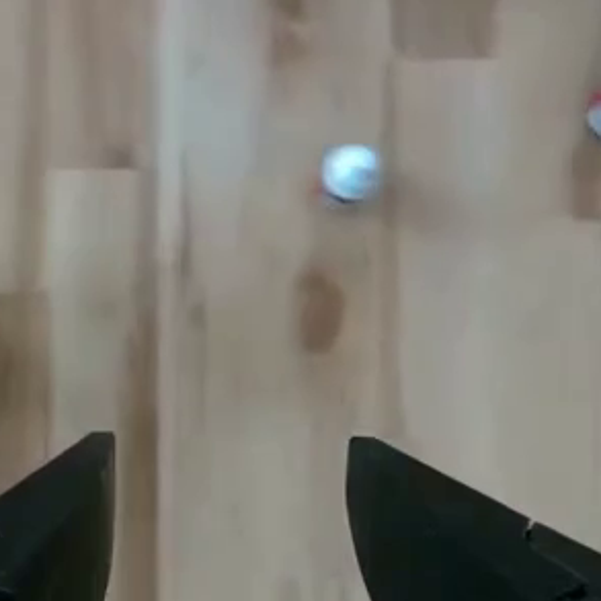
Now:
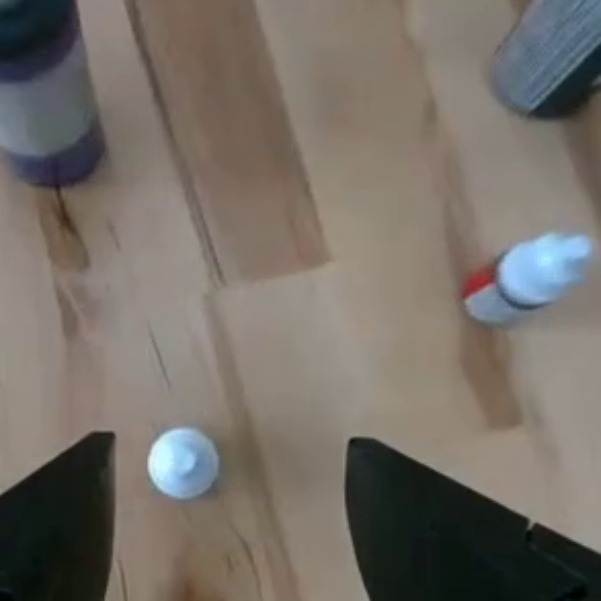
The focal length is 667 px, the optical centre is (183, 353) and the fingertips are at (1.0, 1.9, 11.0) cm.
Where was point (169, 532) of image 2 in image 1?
[313, 233]
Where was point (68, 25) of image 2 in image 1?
out of view
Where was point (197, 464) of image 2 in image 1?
[366, 172]
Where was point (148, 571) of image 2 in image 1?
[292, 257]
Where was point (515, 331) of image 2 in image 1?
out of view
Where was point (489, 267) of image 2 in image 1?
out of view
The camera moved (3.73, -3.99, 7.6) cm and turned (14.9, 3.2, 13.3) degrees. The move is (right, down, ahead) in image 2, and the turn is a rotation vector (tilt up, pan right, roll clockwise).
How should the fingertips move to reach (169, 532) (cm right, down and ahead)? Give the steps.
In image 1: (313, 233)
Lens distortion: small
With the camera's turn undone = (313, 233) rotated by (-14.9, -3.2, -13.3) degrees = (263, 385)
Disparity in y = 385 - 532 = -147 px
Pixels from centre = 385 - 353 = 32 px
Depth = (focal length · move down - pixels from centre · move ahead) / disparity = (667 · (-3.99) - 32 · 7.6) / (-147) = (-2661.33 - 243.2) / (-147) = -2904.53 / (-147) = 19.8 cm
Right of the camera = (x - centre x) · depth / focal length = (169 - 183) · 19.8 / 667 = -0.4 cm
Down from the camera = (y - centre y) · depth / focal length = (532 - 353) · 19.8 / 667 = 5.3 cm
Offset = (right, down, depth) - fingertips = (-0.4, 5.3, 19.8) - (1.0, 1.9, 11.0) = (-1.4, 3.4, 8.8) cm
Between the fingers? no
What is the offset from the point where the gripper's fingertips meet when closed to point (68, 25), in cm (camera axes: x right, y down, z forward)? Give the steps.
In image 1: out of view, so can't triangulate
Estimated depth ≈ 15.7 cm
Right of the camera = (x - centre x) · depth / focal length = (68 - 183) · 15.7 / 667 = -2.7 cm
Down from the camera = (y - centre y) · depth / focal length = (25 - 353) · 15.7 / 667 = -7.7 cm
Offset = (right, down, depth) - fingertips = (-2.7, -7.7, 15.7) - (1.0, 1.9, 11.0) = (-3.7, -9.6, 4.7) cm
Between the fingers? no
